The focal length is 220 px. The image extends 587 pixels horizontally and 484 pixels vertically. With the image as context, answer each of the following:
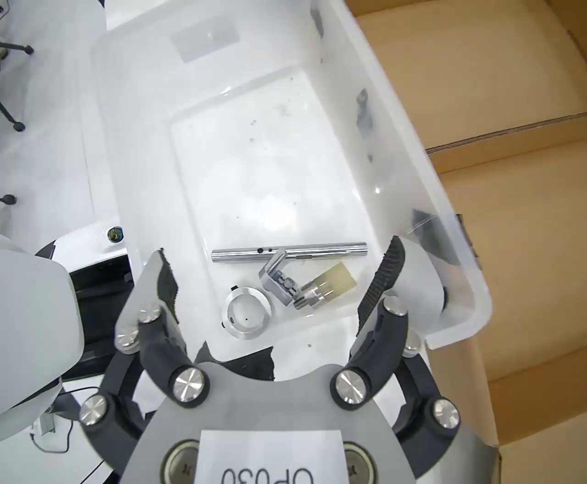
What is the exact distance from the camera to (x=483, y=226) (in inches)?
8.88

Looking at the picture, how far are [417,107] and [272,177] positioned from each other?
7.21 inches

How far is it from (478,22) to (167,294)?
44.6 centimetres

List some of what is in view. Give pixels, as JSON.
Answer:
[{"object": "clear bin", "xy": [403, 151]}]

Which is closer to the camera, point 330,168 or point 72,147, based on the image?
point 330,168

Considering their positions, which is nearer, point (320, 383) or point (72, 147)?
point (320, 383)

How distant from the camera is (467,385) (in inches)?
5.90

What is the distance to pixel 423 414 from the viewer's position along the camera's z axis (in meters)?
0.06

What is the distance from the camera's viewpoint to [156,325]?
0.07m

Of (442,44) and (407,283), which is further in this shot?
(442,44)

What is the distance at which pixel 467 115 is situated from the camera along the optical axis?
24.3 centimetres

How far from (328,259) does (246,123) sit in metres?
0.18

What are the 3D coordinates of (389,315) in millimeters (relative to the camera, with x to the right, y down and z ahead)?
(33, 31, 76)

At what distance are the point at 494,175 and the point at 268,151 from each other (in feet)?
0.82

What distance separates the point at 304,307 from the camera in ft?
0.74

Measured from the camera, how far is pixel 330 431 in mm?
48

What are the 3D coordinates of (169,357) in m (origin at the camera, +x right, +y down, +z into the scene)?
(-0.038, 0.040, 0.064)

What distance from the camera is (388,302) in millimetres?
79
